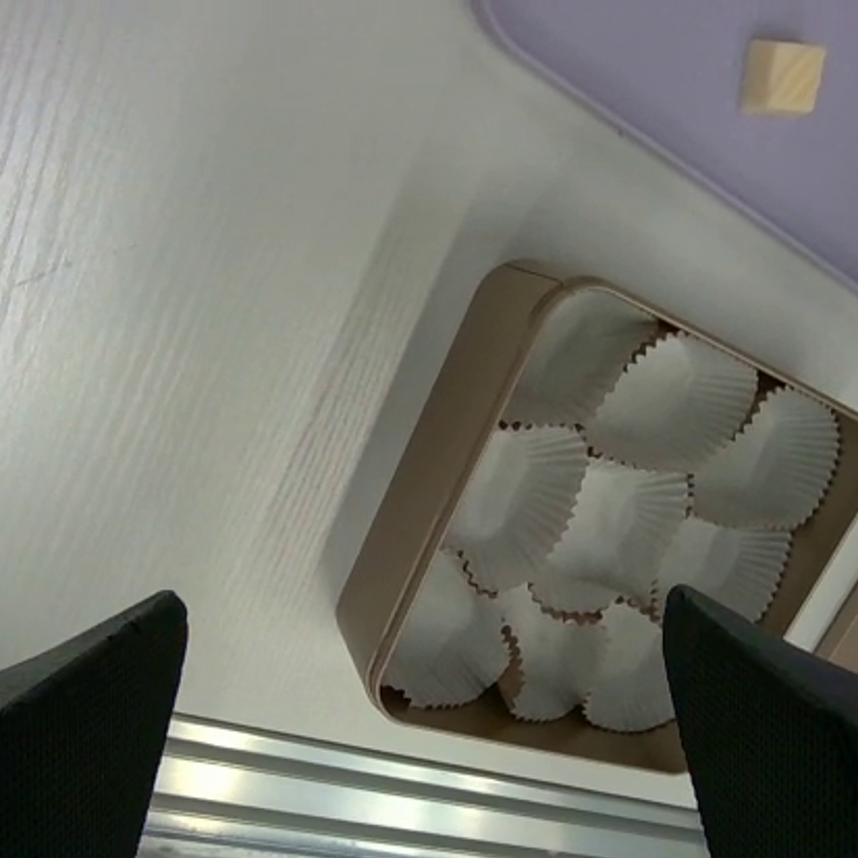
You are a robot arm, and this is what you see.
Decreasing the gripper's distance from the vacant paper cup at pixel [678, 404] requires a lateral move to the right.
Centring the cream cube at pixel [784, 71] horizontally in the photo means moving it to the left.
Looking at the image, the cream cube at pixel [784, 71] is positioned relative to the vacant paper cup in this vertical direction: up.
